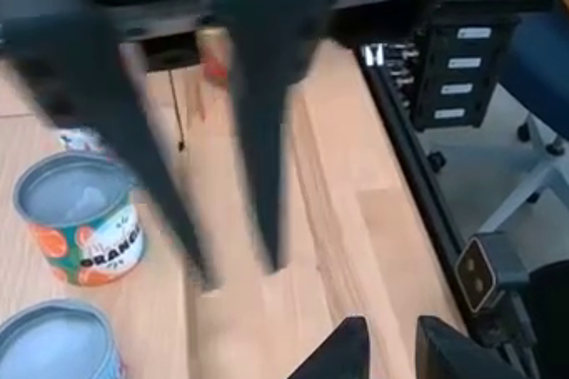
Is the separation between the can at (x=50, y=364) and the tool tip below 7 inches? True or false?

False.

